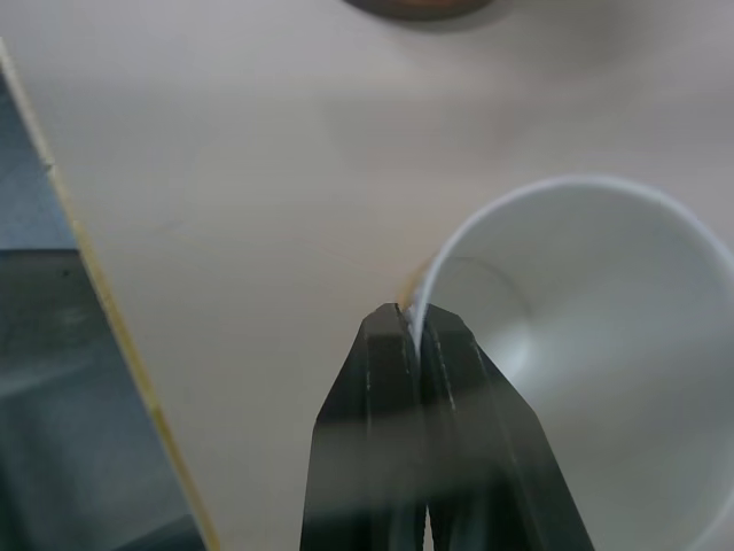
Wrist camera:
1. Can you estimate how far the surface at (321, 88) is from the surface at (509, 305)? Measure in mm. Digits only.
101
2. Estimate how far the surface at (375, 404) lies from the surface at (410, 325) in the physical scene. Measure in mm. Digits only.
21
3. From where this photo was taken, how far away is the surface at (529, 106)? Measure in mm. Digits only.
172
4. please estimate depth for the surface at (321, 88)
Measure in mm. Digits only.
164
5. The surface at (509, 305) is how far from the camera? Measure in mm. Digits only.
148
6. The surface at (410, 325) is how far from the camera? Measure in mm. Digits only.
82
